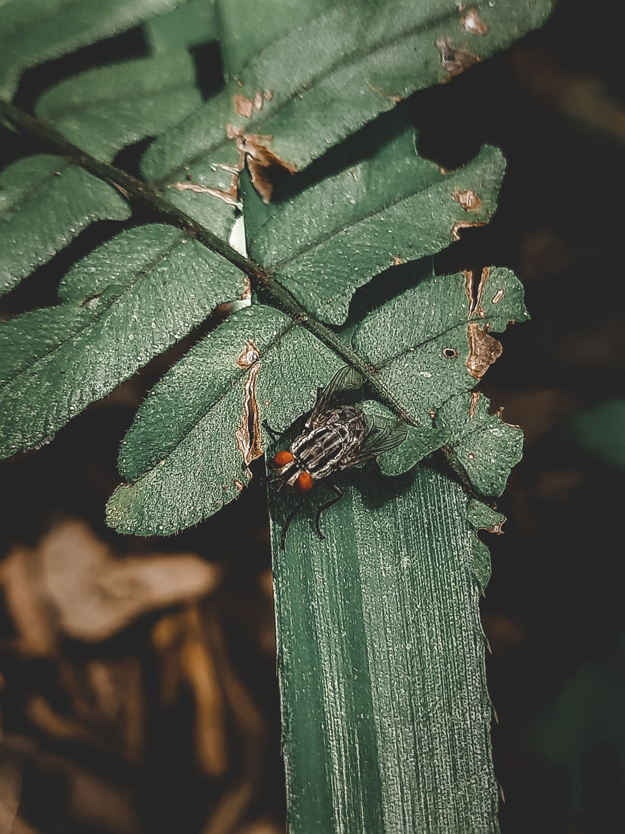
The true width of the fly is 0.01 metres.
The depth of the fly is 0.07 metres.
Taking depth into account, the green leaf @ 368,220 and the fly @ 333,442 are 0.02 metres apart.
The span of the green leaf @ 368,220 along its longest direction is 0.02 metres.
